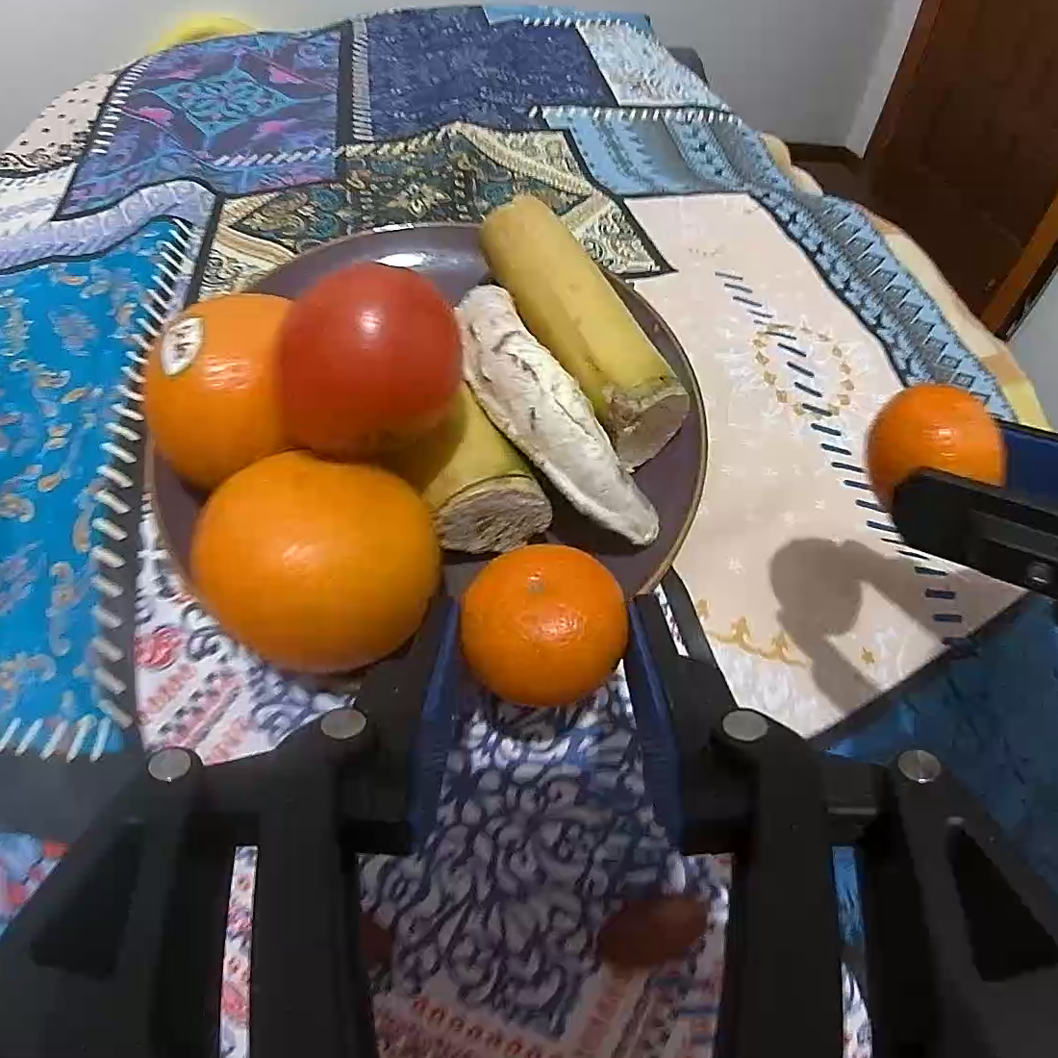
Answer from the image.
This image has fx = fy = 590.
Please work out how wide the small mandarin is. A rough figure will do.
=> Around 3 centimeters across.
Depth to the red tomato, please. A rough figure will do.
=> The red tomato sits about 13 centimeters away.
